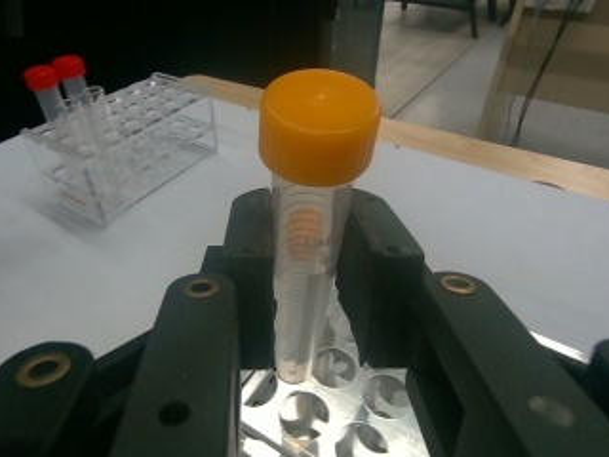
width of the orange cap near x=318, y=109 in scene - 1.9 cm
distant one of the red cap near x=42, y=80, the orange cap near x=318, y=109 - The red cap
